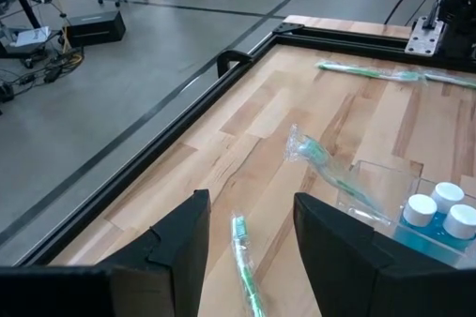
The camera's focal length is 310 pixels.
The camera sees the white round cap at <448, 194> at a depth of 26.9 centimetres.
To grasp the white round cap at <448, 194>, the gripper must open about 2.6 centimetres.
